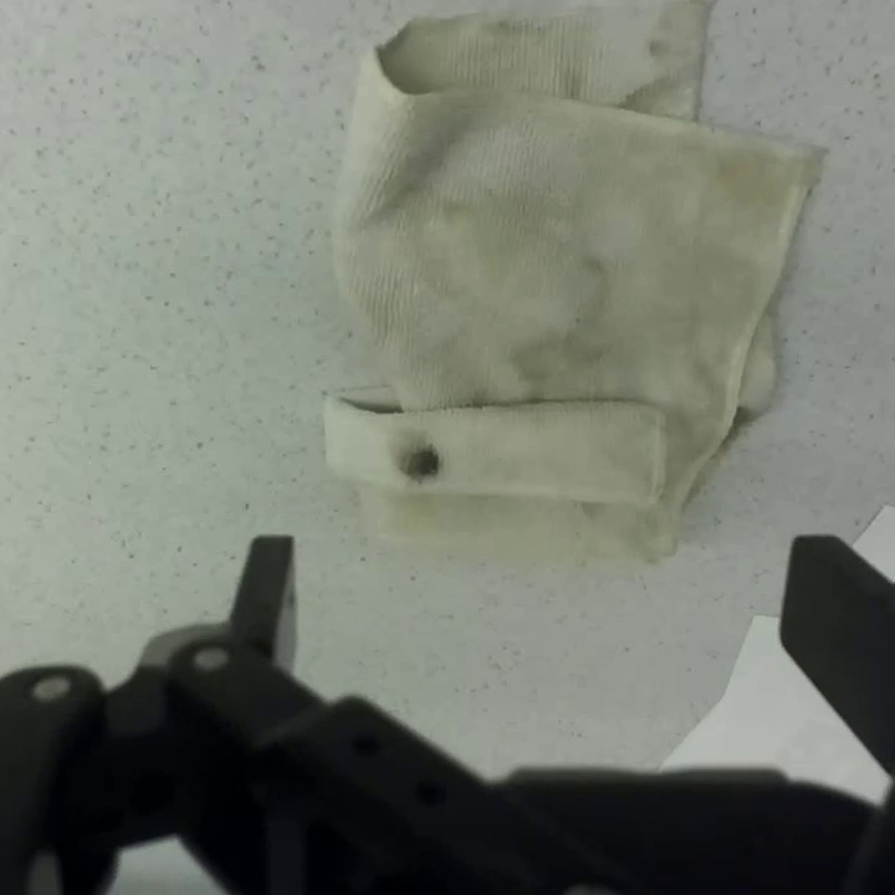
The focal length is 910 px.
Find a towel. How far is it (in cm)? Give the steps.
Position in the image: (553, 261)
Edges: (334, 262), (779, 286)
Apparent span = √((779 - 334)² + (286 - 262)²) = 446 px
True span ≈ 15.6 cm
Depth = focal length · true span / apparent span = 910 · 15.6 / 446 = 31.8 cm
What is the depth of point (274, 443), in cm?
36.2
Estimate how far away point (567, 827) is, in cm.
8.7
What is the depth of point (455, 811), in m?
0.083
